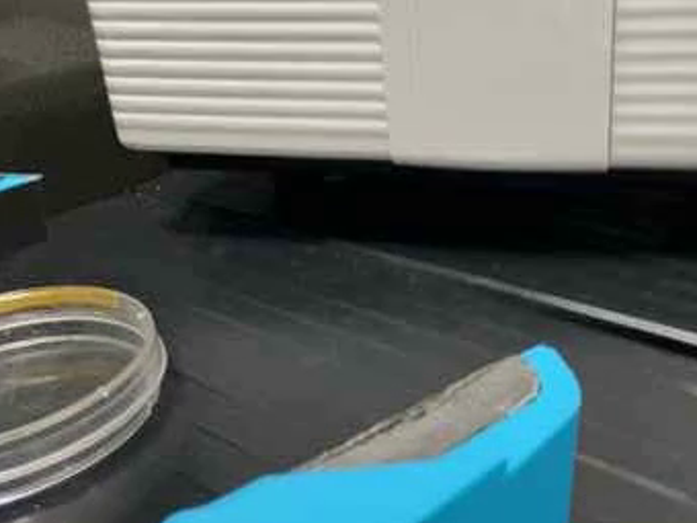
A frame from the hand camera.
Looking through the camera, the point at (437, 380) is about 27.5cm away.
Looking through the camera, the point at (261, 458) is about 25.0cm away.
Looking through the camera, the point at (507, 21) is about 31.0cm away.
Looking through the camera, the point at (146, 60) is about 36.6cm away.
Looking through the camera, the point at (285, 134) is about 35.7cm away.
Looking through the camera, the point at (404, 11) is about 32.1cm away.
